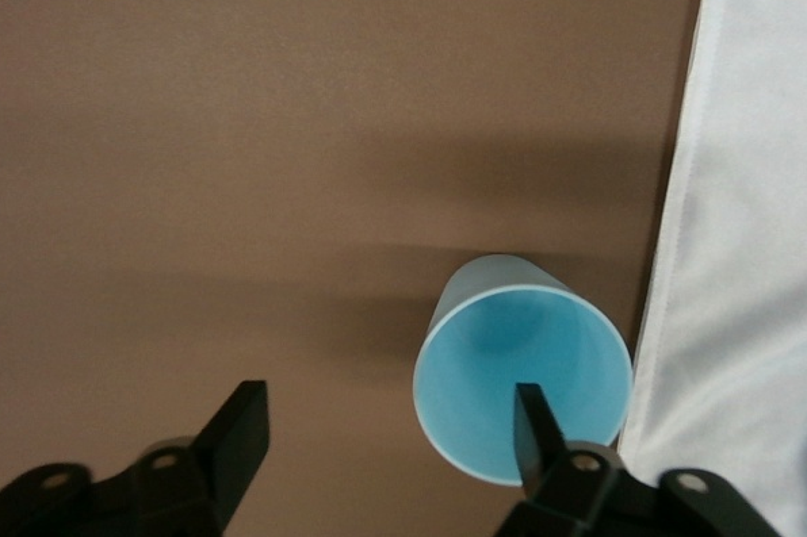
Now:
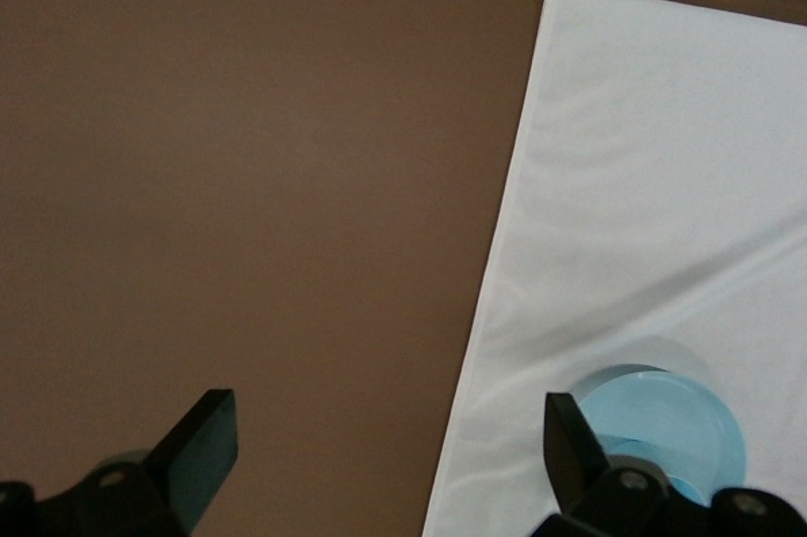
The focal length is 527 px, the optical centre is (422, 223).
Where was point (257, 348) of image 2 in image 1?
[222, 383]
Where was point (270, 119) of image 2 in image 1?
out of view
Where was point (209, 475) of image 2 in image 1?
on the gripper
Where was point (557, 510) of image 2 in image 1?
on the gripper
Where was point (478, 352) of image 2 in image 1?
[667, 331]
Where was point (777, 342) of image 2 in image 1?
out of view
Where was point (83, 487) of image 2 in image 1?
on the gripper
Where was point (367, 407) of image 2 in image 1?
hidden
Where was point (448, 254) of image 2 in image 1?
[591, 141]
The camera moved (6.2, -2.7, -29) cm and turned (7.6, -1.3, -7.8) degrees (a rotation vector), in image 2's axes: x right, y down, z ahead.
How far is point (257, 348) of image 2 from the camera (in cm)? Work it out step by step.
Match in image 1: (222, 383)
Lens distortion: small
Without the rotation = (222, 383) rotated by (-7.6, 1.3, 7.8) degrees = (201, 431)
Shift in y = 431 − 348 = 83 px
Pixels from centre = 431 − 223 = 208 px
Depth = (focal length × move down − pixels from centre × move ahead) / shift = (527 × (-2.7) − 208 × (-29)) / 83 = (-1422.9 − (-6032)) / 83 = 4609.1 / 83 = 55.5 cm
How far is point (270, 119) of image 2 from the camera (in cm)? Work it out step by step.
Match in image 1: out of view, so can't triangulate
Estimated depth ≈ 54.4 cm
